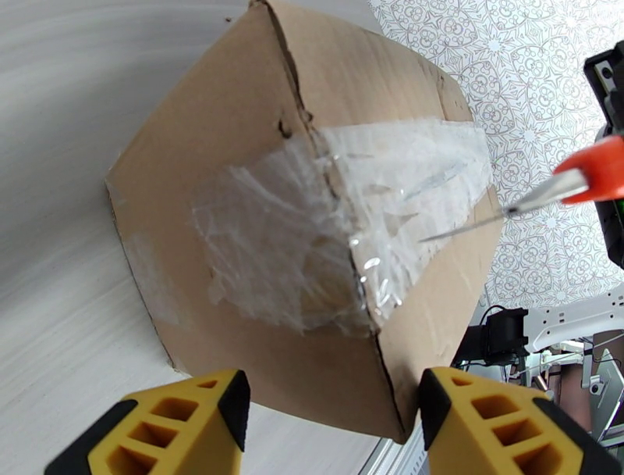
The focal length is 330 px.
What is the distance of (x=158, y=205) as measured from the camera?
0.13m

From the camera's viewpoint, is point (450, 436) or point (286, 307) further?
point (286, 307)

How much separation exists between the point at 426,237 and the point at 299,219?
0.05m

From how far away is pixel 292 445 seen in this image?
23.4cm

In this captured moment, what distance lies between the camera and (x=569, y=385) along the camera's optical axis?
279.4 cm

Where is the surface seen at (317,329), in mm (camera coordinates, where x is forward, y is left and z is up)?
(87, 2, -28)

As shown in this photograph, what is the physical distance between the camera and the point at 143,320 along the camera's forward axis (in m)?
0.17

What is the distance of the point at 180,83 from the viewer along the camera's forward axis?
0.314 feet

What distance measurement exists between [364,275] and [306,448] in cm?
25.3

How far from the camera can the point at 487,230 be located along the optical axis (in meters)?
0.19

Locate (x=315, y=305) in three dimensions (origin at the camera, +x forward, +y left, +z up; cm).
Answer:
(8.5, 0.3, -2.1)

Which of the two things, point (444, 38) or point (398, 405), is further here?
point (444, 38)

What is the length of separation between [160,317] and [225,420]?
11.9 cm

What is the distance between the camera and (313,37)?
82 mm

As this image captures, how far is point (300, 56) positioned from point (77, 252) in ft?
0.56

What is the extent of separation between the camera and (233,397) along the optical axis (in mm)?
78

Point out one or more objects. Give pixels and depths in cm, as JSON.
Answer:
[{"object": "tape", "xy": [374, 226], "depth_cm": 8.6}, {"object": "utility knife", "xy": [581, 178], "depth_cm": 5.3}]

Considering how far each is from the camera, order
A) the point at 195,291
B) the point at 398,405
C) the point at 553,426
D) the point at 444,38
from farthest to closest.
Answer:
the point at 444,38
the point at 195,291
the point at 398,405
the point at 553,426
